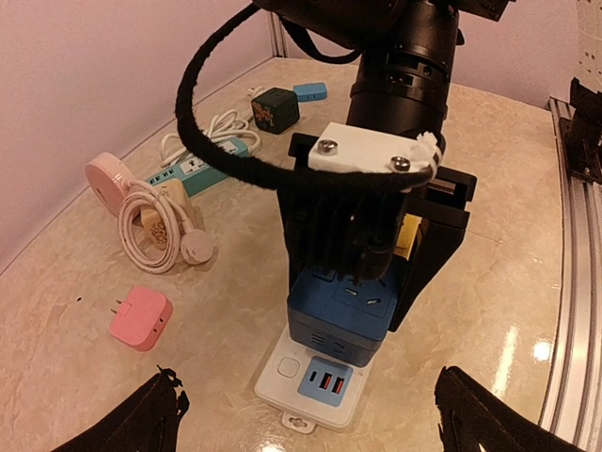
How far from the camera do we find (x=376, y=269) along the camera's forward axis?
9.9cm

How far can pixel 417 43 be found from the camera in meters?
0.154

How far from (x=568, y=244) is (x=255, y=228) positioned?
0.389 metres

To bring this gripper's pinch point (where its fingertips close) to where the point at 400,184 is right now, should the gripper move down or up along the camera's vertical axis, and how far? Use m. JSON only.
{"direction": "up", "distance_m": 0.063}

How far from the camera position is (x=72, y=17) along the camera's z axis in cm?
38.9

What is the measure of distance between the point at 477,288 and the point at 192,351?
0.942ft

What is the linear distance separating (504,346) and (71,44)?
2.403 ft

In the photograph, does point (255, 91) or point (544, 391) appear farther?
point (255, 91)

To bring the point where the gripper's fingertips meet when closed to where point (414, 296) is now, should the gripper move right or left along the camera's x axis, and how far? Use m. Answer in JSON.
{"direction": "right", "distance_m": 0.062}

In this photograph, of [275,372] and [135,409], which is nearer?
[135,409]

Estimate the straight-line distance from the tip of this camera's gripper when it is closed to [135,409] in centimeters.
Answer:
5.1

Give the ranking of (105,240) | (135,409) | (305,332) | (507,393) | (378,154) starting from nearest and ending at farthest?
(135,409), (378,154), (305,332), (507,393), (105,240)

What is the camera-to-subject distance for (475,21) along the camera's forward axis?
0.561 metres

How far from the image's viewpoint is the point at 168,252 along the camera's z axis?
13.46 inches

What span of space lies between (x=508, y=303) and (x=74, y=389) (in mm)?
456

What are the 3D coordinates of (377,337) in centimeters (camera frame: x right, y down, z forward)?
(4.0, 5.9, 16.8)

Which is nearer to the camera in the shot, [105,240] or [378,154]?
[378,154]

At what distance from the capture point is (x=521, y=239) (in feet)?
1.087

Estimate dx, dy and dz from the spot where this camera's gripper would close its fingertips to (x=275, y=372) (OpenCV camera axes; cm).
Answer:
(-2.2, 6.3, 14.7)

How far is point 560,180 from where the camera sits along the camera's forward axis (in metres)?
0.397

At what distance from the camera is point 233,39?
0.731m

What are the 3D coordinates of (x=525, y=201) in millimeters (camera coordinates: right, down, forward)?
(297, -34, 373)

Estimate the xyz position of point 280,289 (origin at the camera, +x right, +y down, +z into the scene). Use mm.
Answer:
(-21, 63, 330)

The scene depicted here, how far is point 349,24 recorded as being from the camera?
0.143 m

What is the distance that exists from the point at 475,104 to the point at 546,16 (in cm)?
28.5

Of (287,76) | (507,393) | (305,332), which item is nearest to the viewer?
(305,332)

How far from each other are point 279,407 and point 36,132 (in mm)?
553
